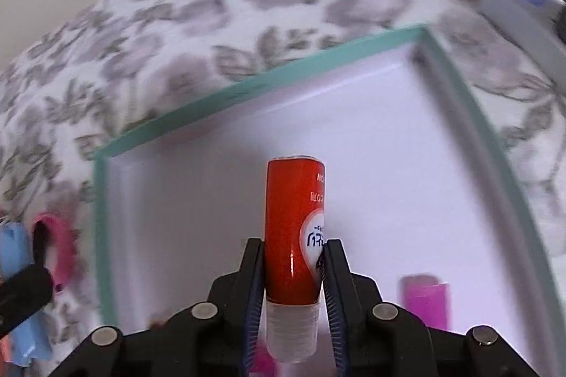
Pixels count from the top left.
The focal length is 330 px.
Before the grasp: does the red glue stick fit within a 0.04 m grip aperture? -> yep
Which one is less deep in the scene, the tray or the red glue stick? -> the red glue stick
